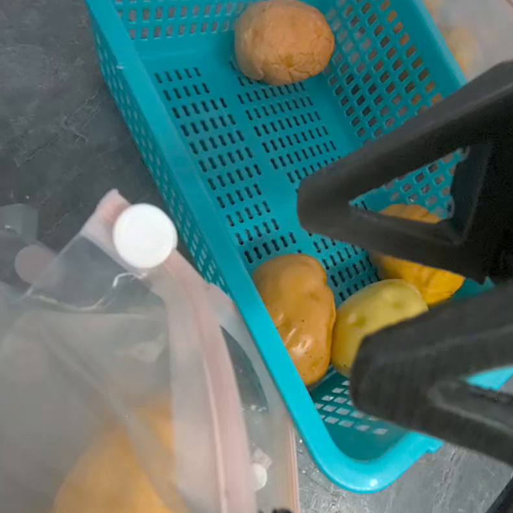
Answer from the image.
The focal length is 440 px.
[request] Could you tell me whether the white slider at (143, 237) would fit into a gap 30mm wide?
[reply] Yes
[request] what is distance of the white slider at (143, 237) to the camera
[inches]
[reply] 4.6in
